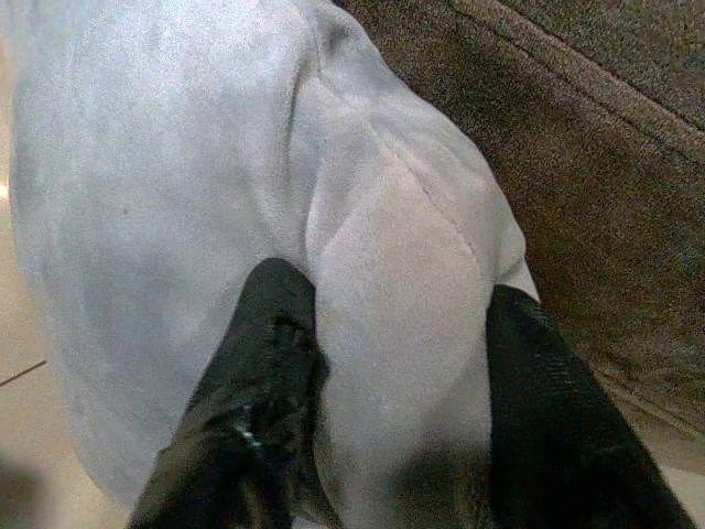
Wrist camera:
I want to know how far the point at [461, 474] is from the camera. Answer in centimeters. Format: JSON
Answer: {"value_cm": 7.0}
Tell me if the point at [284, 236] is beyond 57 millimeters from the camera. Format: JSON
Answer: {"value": true}
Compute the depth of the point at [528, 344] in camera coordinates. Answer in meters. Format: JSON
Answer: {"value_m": 0.072}
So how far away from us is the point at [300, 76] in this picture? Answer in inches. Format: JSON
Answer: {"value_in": 3.6}
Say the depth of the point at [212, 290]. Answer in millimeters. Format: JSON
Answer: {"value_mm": 107}
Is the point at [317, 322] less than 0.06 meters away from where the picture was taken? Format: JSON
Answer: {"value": false}
